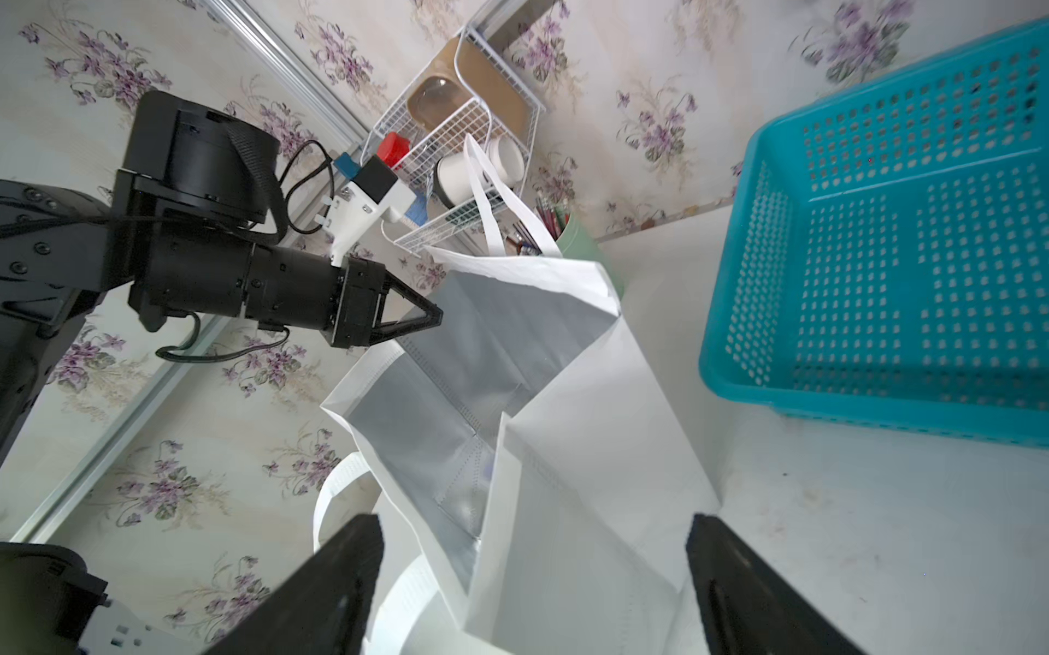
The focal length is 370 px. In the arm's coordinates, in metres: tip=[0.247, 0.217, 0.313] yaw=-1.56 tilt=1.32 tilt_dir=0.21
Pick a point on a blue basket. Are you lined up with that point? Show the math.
Blue basket: pixel (879, 310)
Spot straight below the gripper: below the image
Error right in the image ~ 0.182 m
Error up in the image ~ 0.233 m
Image right, in the arm's axes = (cos(yaw), sin(yaw)) = (cos(-1.56), sin(-1.56)) = (0.011, -1.000)
Image up, in the arm's axes = (-sin(yaw), cos(yaw)) = (1.000, 0.011)
Move = error right * image right + error up * image up = 0.182 * (0.011, -1.000) + 0.233 * (1.000, 0.011) = (0.235, -0.179) m
New position = tip + move = (0.247, 0.217) + (0.235, -0.179) = (0.482, 0.038) m
Length of the move = sqrt(0.235**2 + (-0.179)**2) = 0.295 m
Lined up (within 0.02 m)? 0.295 >= 0.02, so no
